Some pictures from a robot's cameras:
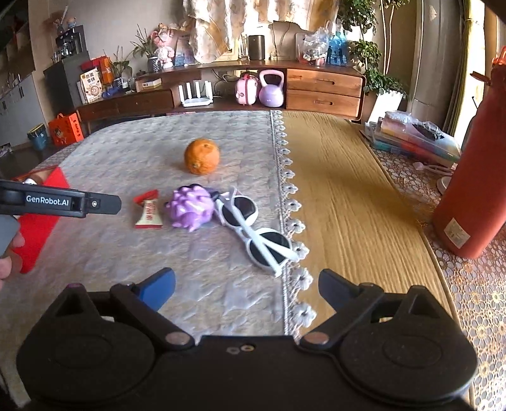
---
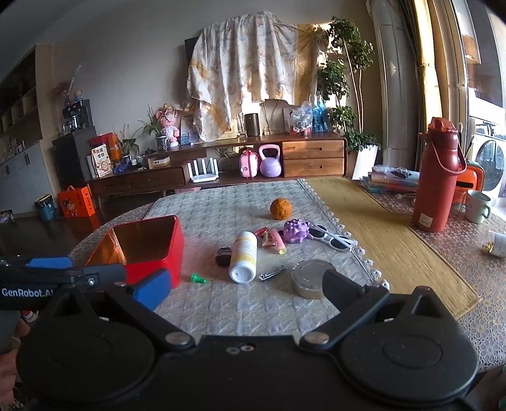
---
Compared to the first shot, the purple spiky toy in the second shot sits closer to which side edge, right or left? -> Right
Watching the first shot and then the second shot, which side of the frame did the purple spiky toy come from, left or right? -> Left
